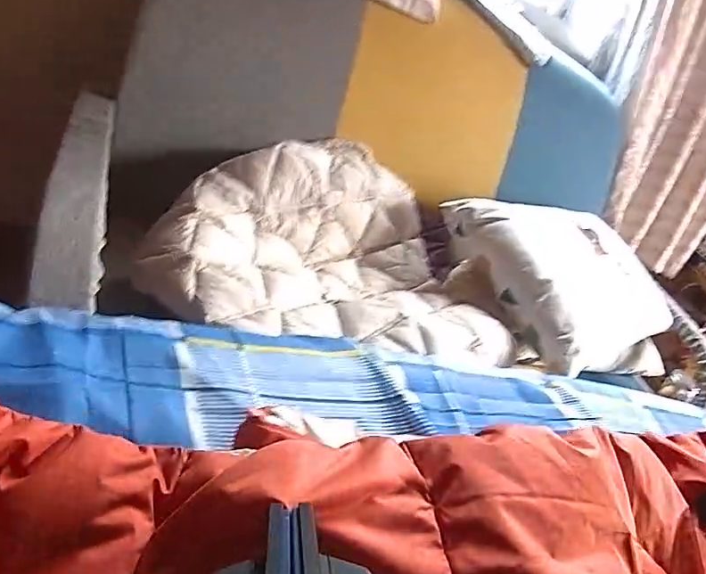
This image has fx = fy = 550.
farther from viewpoint point <692, 466> vs point <559, 413>: Point <559, 413>.
Distance (point <559, 413>, point <522, 164>): 77.1 centimetres.
camera range to point <522, 164>: 110.3 centimetres.
point <476, 302> depth estimate: 83.4 centimetres.
viewer distance to point <172, 430>: 26.5 centimetres.
estimated depth of point <143, 44>: 74.6 centimetres.
point <346, 504> z distance from camera: 12.8 centimetres.
measured distance point <476, 302> to point <692, 466>: 61.5 centimetres.
